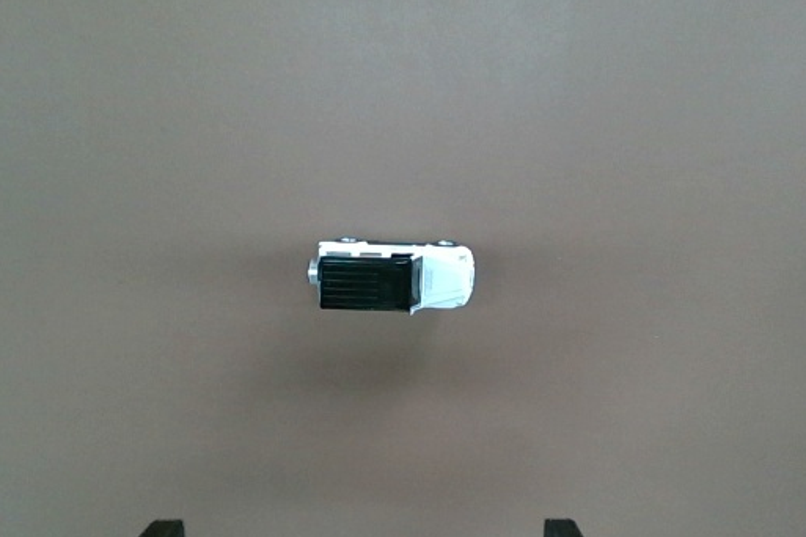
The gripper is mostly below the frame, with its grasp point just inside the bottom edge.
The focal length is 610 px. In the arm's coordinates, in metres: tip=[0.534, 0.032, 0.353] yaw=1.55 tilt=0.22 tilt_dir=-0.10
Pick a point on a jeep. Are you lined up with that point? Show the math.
Jeep: at (393, 280)
Going straight down, the gripper lands at: (396, 262)
Offset right in the picture ≈ -0.002 m
Offset up in the picture ≈ -0.013 m
Picture right, in the arm's axes = (cos(yaw), sin(yaw)) = (cos(1.55), sin(1.55)) = (0.021, 1.000)
Picture up, in the arm's axes = (-sin(yaw), cos(yaw)) = (-1.000, 0.021)
Move = offset right * picture right + offset up * picture up = -0.002 * (0.021, 1.000) + (-0.013) * (-1.000, 0.021) = (0.013, -0.002) m
New position = tip + move = (0.534, 0.032) + (0.013, -0.002) = (0.547, 0.030) m
Distance to move = sqrt(0.013^2 + (-0.002)^2) = 0.013 m
Lined up (within 0.02 m)? 0.013 < 0.02, so yes
